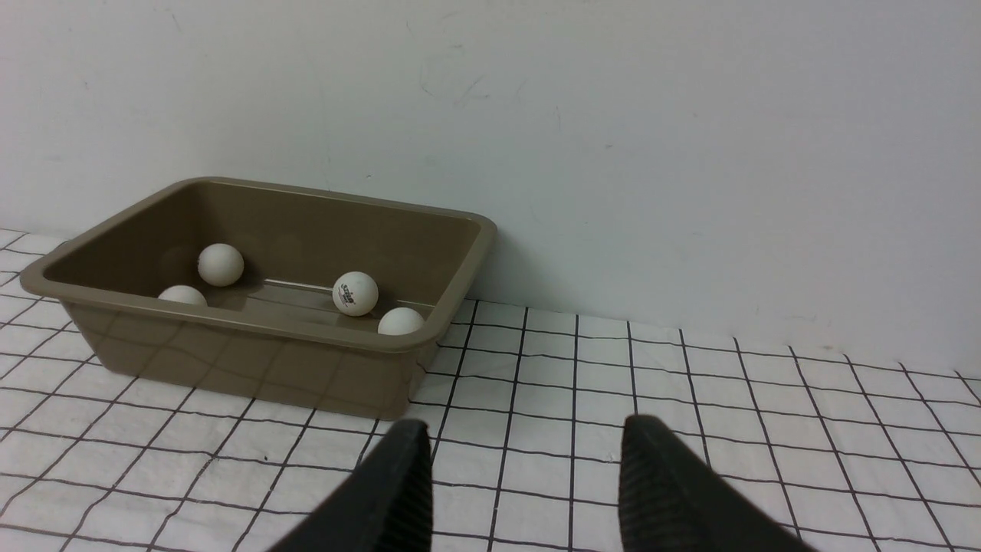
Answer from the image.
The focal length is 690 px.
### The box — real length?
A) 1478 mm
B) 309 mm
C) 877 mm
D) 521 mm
B)

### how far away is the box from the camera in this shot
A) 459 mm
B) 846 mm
A)

